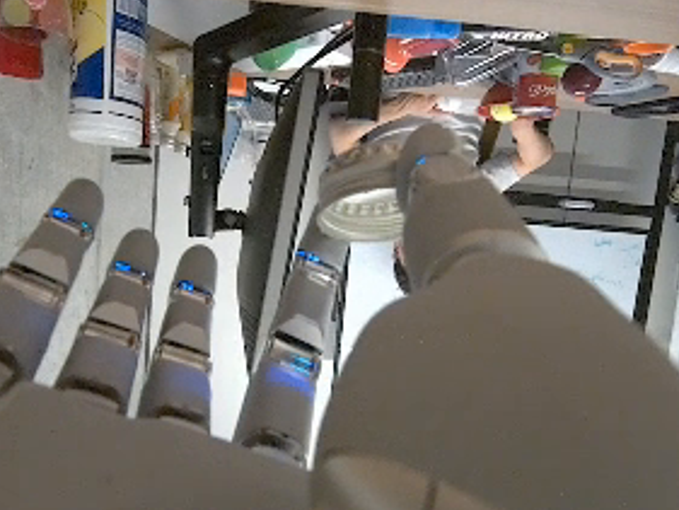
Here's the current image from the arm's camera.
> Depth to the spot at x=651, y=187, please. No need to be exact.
242 centimeters
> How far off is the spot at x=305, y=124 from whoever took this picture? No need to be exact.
66 centimeters
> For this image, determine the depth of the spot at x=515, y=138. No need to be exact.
167 centimeters
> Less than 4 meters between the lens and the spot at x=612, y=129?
Yes
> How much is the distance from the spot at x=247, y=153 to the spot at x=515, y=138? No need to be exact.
102 centimeters
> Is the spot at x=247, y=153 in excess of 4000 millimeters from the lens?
No
